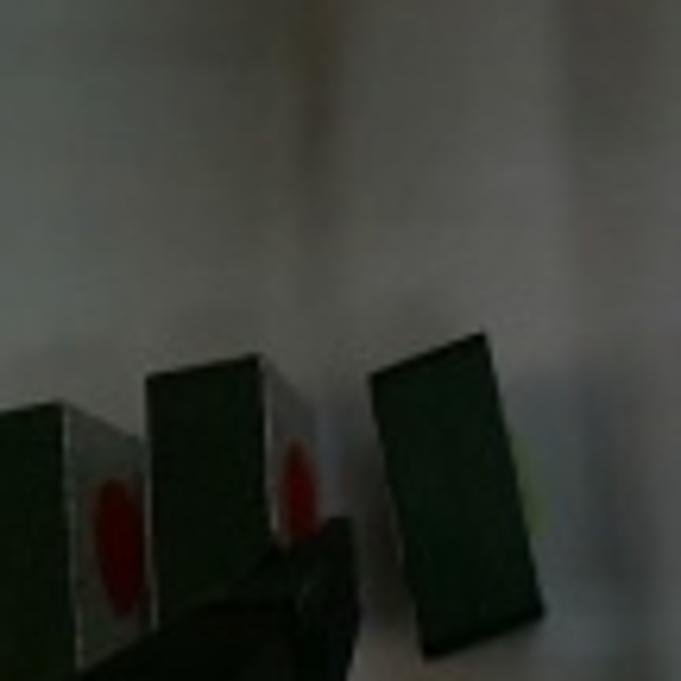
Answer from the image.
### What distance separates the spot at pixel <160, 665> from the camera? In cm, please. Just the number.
10.3

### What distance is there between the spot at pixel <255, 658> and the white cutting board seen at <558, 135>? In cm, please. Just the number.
12.8

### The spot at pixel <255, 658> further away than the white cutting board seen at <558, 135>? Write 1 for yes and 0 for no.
0

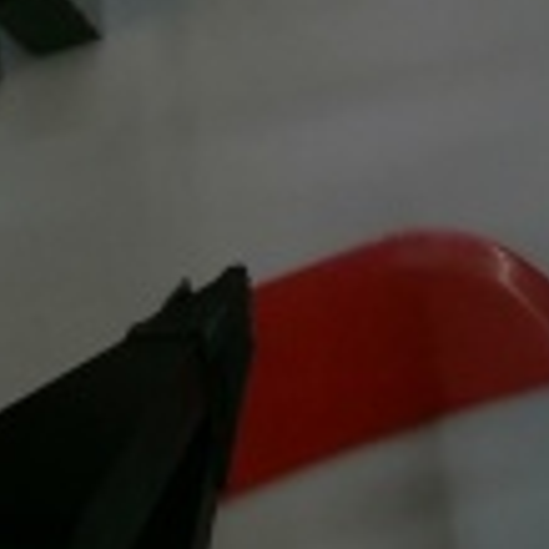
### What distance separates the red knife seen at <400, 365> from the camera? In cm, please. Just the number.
20.5

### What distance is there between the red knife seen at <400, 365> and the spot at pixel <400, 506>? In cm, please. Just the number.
2.7

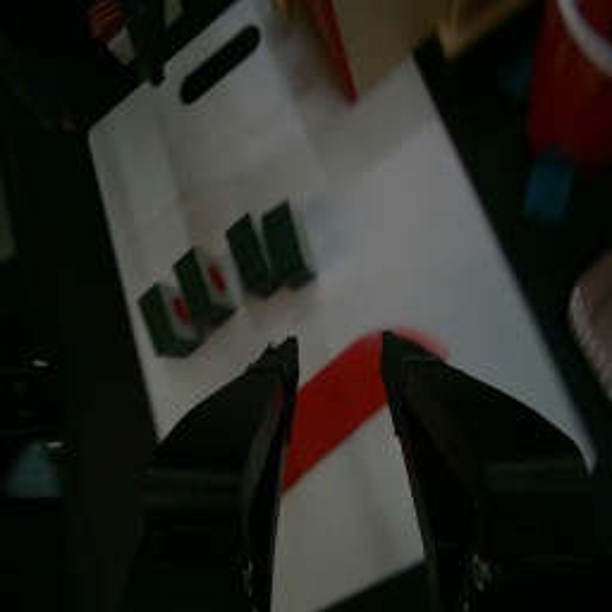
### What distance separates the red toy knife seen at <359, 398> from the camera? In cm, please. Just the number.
26.1

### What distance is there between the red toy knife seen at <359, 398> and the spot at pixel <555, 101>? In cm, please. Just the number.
17.7

